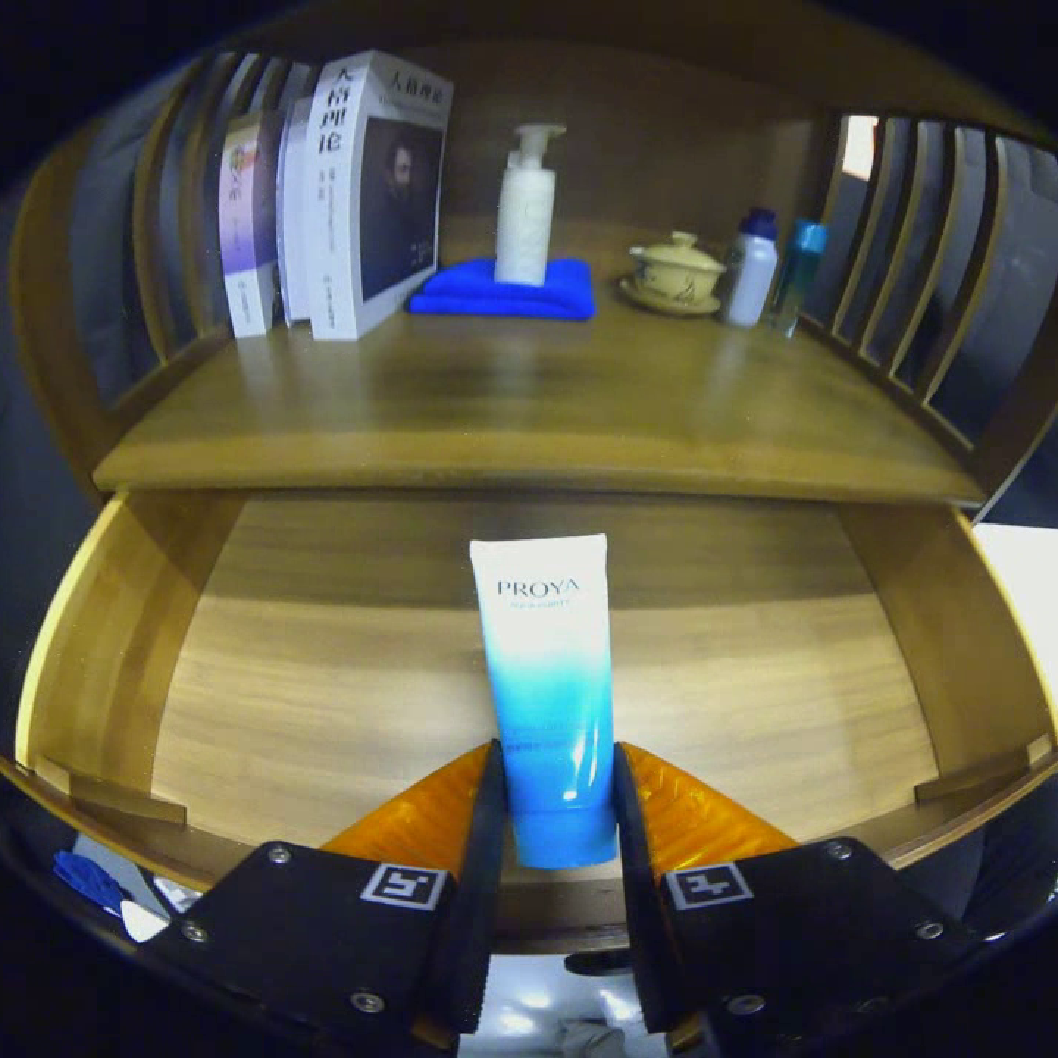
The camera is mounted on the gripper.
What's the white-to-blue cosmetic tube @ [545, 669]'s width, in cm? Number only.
3
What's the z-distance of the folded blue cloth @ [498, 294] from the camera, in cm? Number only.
31
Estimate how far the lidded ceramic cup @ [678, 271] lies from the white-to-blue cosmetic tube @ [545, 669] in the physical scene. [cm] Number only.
36
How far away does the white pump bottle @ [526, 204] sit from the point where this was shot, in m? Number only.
0.27
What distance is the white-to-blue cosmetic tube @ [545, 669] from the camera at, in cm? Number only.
13
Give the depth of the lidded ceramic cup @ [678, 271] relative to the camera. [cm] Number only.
31
